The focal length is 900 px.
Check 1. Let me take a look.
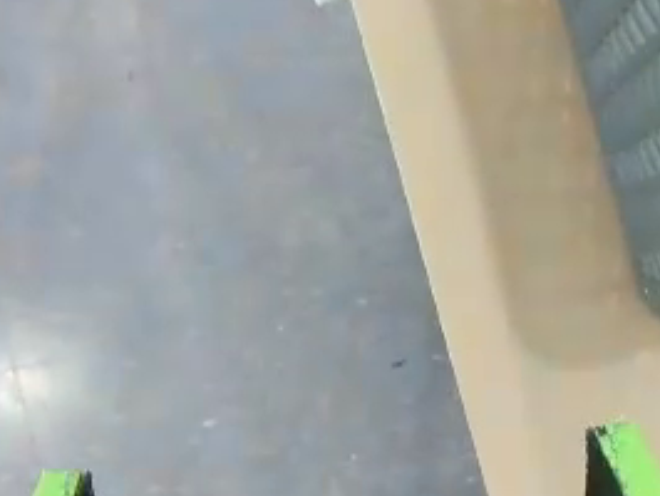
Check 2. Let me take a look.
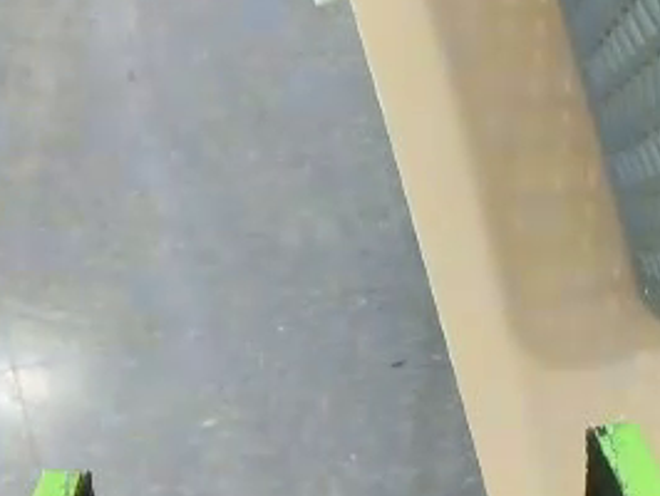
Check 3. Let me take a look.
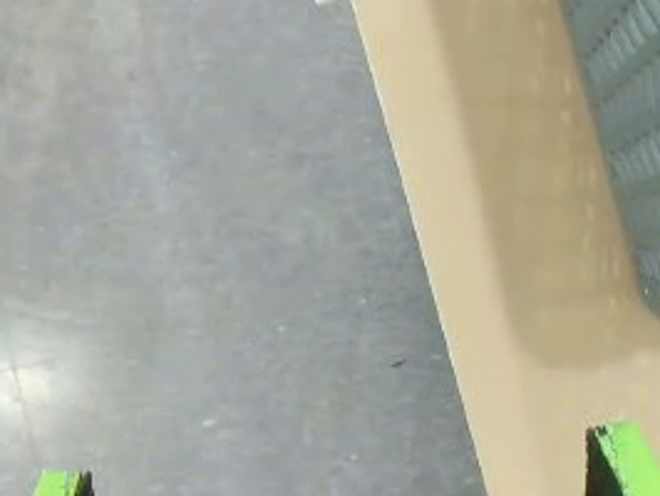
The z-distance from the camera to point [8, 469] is 1.24 m.
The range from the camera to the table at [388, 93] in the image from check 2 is 0.33 m.
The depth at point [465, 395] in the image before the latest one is 0.32 m.
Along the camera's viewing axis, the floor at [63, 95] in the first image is 1.24 m out.
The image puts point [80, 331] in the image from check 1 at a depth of 1.23 m.
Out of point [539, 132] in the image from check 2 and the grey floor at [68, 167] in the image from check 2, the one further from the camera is the grey floor at [68, 167] in the image from check 2.
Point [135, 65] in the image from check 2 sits 1.23 m from the camera.
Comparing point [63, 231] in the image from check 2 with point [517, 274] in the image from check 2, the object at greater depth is point [63, 231] in the image from check 2.
